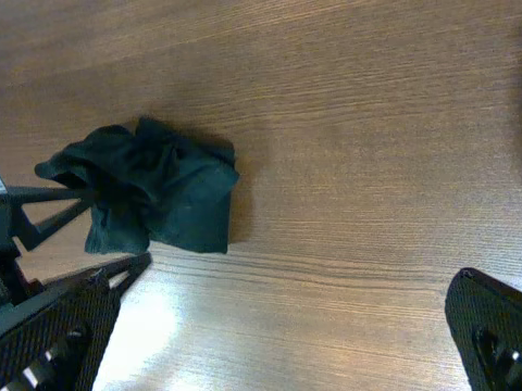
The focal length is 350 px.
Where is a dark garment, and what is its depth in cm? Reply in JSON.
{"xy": [161, 178], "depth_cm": 36.7}
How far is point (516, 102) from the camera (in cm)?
29.2
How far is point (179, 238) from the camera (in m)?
0.389
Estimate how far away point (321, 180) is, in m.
0.362
